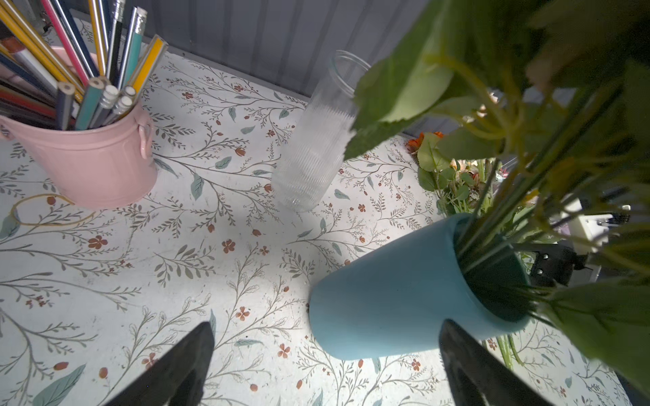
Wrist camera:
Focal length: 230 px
**On which side, left or right, of the fingers is the teal vase near (393,298)?**
right

**How far away along the pointing direction is the teal vase near (393,298) from the gripper fingertips? Measure in cm.**
5.8 centimetres

